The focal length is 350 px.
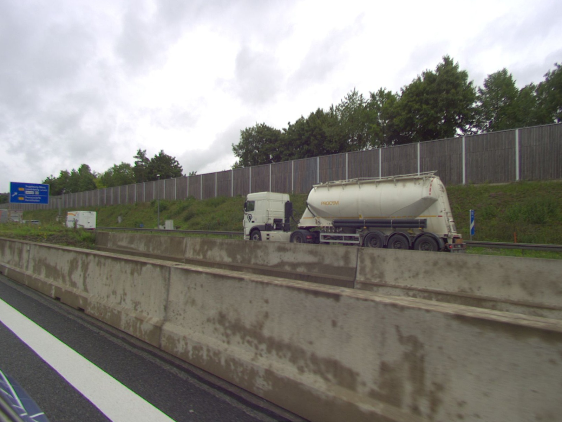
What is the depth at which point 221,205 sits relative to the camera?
49.5 meters

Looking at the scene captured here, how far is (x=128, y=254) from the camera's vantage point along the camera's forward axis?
529 inches

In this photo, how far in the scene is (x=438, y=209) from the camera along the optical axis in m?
15.5

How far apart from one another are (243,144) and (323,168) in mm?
16692

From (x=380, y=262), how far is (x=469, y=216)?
10.6m

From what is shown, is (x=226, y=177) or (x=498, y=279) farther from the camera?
(x=226, y=177)

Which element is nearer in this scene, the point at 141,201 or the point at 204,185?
the point at 204,185

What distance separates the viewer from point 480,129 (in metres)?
32.8

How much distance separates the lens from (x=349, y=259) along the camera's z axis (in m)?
7.01

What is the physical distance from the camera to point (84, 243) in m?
15.7

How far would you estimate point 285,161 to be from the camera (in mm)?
46618

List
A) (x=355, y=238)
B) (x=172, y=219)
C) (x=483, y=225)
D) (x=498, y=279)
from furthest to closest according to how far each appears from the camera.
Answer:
1. (x=172, y=219)
2. (x=355, y=238)
3. (x=483, y=225)
4. (x=498, y=279)

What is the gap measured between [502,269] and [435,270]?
98 centimetres

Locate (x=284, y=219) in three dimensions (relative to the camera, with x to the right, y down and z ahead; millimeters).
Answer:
(220, 537, 21558)

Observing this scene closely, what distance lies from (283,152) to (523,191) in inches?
1149

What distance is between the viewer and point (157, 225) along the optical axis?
5302 centimetres

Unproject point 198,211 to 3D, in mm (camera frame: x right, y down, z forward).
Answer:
(-11745, 107, 49890)

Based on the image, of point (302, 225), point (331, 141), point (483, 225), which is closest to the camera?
point (483, 225)

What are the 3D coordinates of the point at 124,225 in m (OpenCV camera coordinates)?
(-26.61, 2.46, 60.11)

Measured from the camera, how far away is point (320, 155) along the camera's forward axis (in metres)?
43.1

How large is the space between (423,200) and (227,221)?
3017 cm

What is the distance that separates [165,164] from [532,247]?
6618 cm

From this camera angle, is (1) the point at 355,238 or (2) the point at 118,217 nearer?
(1) the point at 355,238
